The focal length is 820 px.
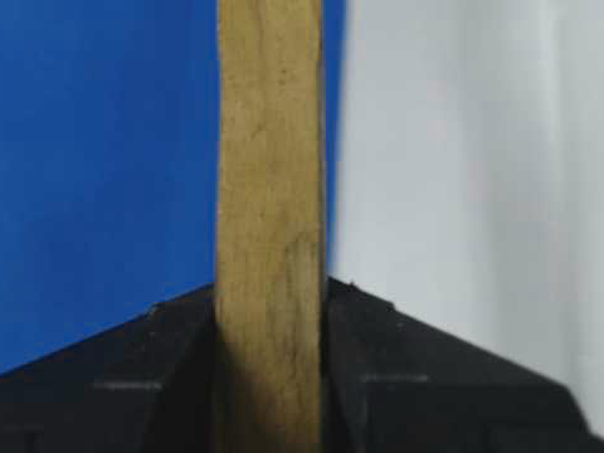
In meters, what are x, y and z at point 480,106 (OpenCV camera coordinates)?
(0.068, -0.046, 0.315)

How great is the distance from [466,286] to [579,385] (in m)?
0.05

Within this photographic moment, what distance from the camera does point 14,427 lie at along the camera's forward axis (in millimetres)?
75

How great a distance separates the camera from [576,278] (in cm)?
28.2

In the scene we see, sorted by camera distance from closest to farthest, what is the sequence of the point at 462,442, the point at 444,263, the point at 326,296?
the point at 462,442, the point at 326,296, the point at 444,263

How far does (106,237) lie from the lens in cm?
28.7

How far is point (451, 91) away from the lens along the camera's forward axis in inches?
12.49

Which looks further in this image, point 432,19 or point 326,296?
point 432,19

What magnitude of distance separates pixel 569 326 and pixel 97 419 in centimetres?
22.9

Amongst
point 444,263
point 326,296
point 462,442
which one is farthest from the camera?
point 444,263

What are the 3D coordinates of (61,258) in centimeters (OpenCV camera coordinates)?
(-8.4, 1.1, 28.2)

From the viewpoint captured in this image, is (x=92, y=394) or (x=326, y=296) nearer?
(x=92, y=394)

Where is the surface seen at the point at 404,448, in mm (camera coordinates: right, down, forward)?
(9, 20, 72)

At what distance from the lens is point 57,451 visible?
0.231 ft

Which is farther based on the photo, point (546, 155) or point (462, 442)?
point (546, 155)

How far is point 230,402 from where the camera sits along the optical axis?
0.12 meters

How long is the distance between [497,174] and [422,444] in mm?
241

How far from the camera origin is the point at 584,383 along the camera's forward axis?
265 millimetres

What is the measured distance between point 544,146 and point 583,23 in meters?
0.05

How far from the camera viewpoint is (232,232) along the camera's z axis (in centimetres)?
12.2

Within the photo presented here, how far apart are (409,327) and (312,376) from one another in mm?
20

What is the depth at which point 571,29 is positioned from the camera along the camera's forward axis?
318mm

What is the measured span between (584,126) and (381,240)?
3.33 inches
